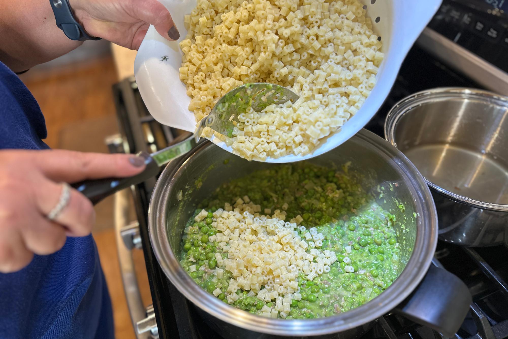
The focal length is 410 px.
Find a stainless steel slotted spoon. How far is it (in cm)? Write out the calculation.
Pixel: (212, 120)
Endpoints: (87, 197), (279, 85)
Size in the image = sqrt((279 - 87)^2 + (197 - 85)^2) = 222 px
Real size: about 21.0 cm
Depth = focal length * real size / size in the image = 410 * 21.0 / 222 = 38.8 cm
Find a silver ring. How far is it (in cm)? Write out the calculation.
Pixel: (61, 202)
Endpoints: (51, 219), (69, 186)
Size in the image = sqrt((69 - 51)^2 + (219 - 186)^2) = 38 px
Real size: about 2.4 cm
Depth = focal length * real size / size in the image = 410 * 2.4 / 38 = 25.9 cm
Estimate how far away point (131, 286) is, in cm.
50.7
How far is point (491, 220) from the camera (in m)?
0.394
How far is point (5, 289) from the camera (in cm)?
31.7
